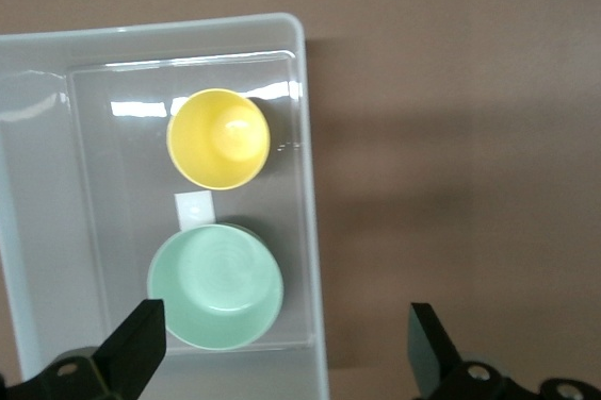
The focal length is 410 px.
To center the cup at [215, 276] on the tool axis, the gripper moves 0.09 m to the left and 0.07 m down.
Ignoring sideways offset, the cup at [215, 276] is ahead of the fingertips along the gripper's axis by 0.24 m.
